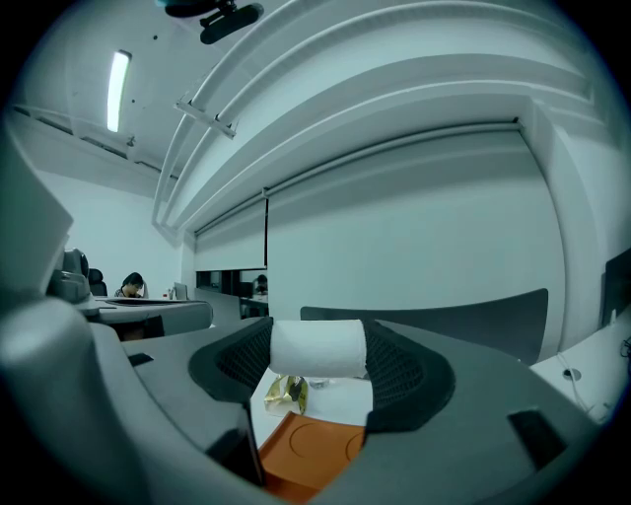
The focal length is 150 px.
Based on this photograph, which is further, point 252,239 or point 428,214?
point 252,239

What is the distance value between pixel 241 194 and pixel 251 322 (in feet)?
4.658

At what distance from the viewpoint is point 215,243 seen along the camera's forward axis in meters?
1.685

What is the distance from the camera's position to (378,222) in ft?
2.282

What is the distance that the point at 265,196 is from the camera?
46.05 inches

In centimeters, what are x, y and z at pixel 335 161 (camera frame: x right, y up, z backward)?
(12.4, 52.6, -82.9)

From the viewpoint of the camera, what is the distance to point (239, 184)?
1090mm

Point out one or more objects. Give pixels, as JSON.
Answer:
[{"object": "box", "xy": [314, 451]}]

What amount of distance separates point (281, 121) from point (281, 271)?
0.985 meters

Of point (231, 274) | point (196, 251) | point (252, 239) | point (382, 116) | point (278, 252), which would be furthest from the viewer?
point (196, 251)

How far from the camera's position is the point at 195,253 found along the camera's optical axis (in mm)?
2135

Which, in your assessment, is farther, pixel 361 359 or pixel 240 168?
pixel 240 168

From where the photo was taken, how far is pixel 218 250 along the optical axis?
1.609 m

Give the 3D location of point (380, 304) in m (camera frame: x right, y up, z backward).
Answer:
(0.302, -0.262, -0.644)

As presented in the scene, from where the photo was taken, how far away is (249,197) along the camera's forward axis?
1.287 metres

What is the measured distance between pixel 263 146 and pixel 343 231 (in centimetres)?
85.6

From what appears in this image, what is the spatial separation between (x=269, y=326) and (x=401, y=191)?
78.7 cm

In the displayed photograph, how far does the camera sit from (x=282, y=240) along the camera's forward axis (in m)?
1.030
